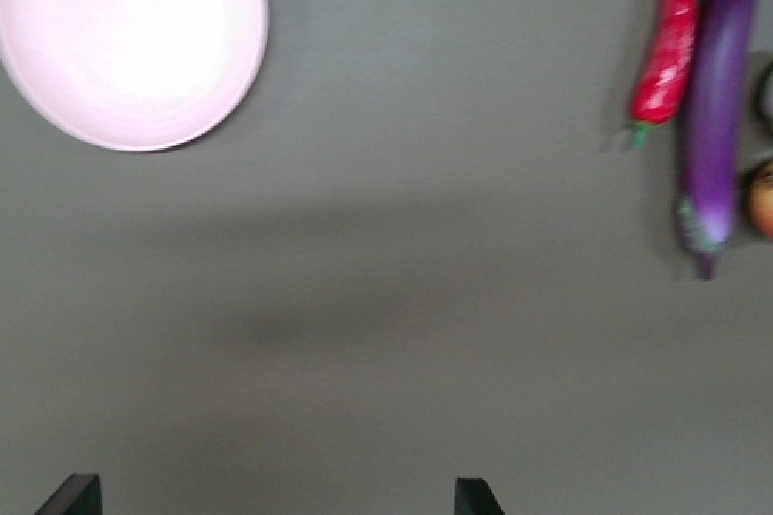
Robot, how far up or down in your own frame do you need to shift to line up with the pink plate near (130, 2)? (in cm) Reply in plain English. Around 23.3 cm up, I think.
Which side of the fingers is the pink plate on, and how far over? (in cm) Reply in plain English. Close to 13.2 cm to the left.
